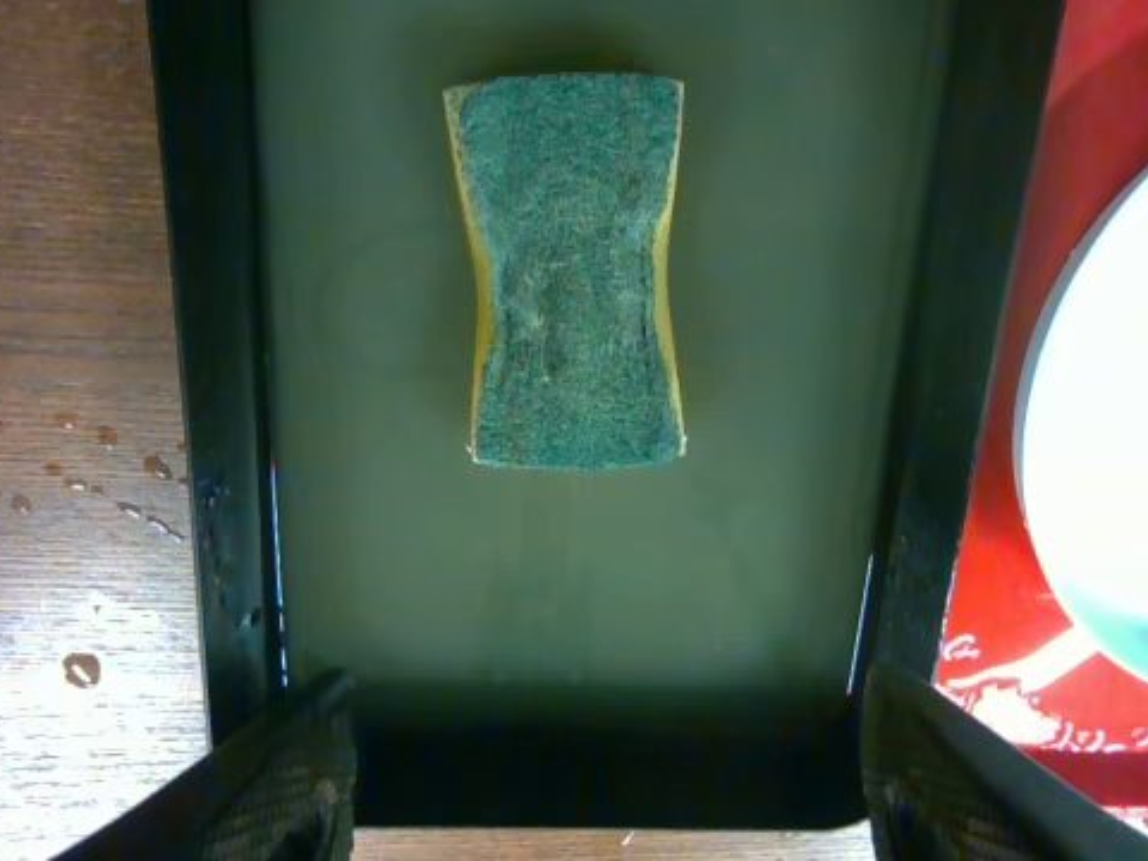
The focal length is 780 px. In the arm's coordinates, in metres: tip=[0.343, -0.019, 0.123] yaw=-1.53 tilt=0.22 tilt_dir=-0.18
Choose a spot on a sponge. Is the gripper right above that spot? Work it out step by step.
Sponge: at (563, 139)
Spot straight below the gripper: (593, 468)
Gap right in the picture ≈ -0.007 m
Gap up in the picture ≈ 0.078 m
Picture right, in the arm's axes = (cos(yaw), sin(yaw)) = (cos(-1.53), sin(-1.53)) = (0.041, -0.999)
Picture up, in the arm's axes = (-sin(yaw), cos(yaw)) = (0.999, 0.041)
Move = gap right × picture right + gap up × picture up = -0.007 × (0.041, -0.999) + 0.078 × (0.999, 0.041) = (0.078, 0.010) m
New position = tip + move = (0.343, -0.019) + (0.078, 0.010) = (0.421, -0.009) m
Length of the move = √(0.078² + 0.010²) = 0.079 m
Lined up (within 0.02 m)? 0.079 ≥ 0.02, so no
